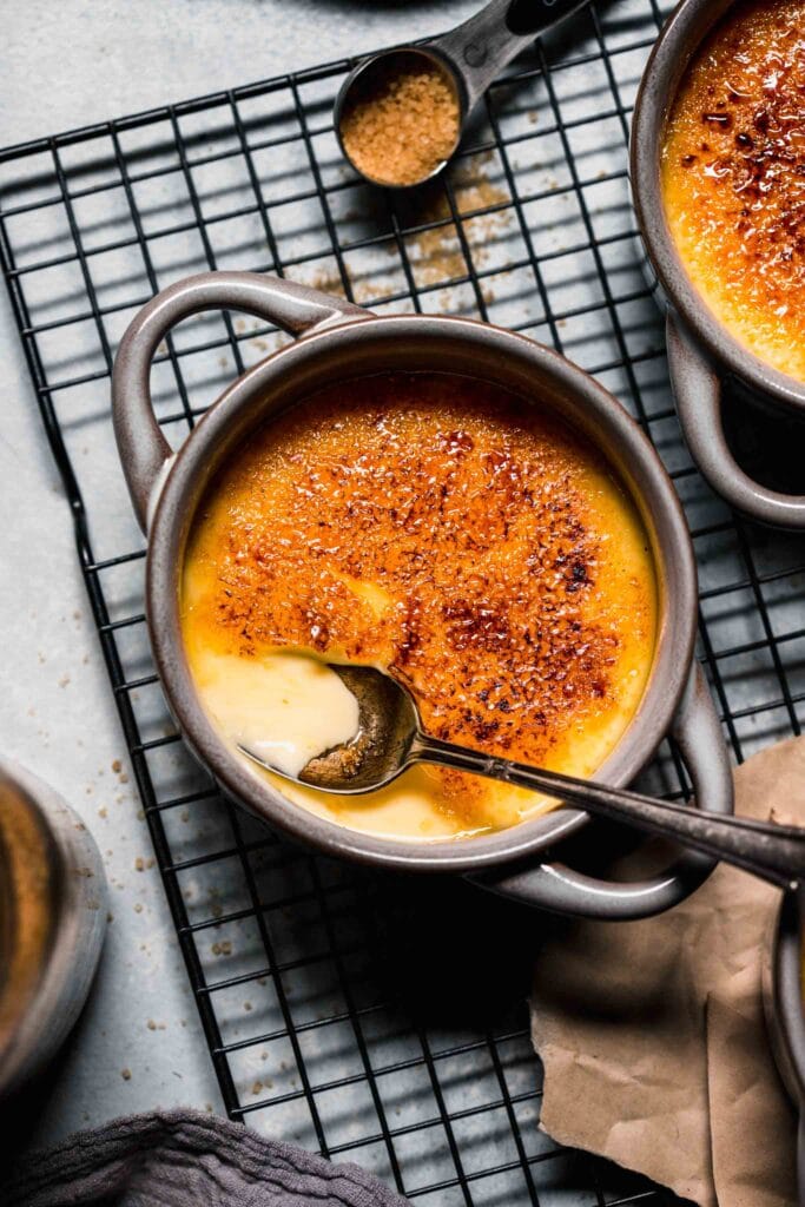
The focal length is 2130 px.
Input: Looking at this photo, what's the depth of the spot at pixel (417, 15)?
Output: It's roughly 19.6 in from the lens.
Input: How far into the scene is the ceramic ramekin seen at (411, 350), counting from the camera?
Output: Roughly 17.7 in.
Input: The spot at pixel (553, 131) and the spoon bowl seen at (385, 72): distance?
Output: Somewhere around 1.7 in.
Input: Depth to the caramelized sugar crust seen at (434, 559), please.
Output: Around 18.0 in.
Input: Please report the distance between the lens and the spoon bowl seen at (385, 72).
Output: Roughly 19.0 in from the viewpoint.
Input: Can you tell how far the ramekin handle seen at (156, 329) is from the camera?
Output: The ramekin handle seen at (156, 329) sits about 17.4 in away.
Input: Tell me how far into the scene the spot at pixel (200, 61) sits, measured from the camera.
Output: The spot at pixel (200, 61) sits about 19.6 in away.
